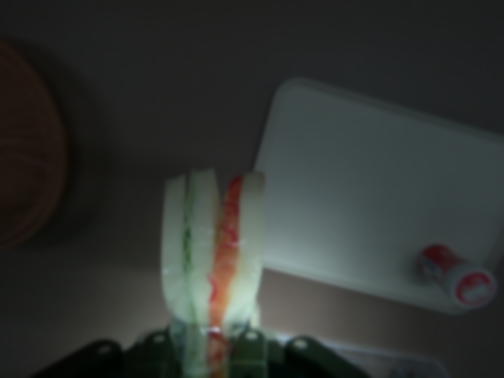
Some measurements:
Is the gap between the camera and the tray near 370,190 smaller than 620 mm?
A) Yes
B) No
A
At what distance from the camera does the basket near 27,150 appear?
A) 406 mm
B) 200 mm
A
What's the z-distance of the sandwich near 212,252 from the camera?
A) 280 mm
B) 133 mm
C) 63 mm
B
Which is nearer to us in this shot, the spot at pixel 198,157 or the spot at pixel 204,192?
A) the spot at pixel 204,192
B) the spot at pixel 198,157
A
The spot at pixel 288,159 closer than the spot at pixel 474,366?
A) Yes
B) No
A
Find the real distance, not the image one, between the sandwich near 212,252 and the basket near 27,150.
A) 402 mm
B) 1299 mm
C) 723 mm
A
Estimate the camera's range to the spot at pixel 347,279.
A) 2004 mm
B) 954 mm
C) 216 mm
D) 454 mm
D
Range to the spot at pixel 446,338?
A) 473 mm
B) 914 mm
A
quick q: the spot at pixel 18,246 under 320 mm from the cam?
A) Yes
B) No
B
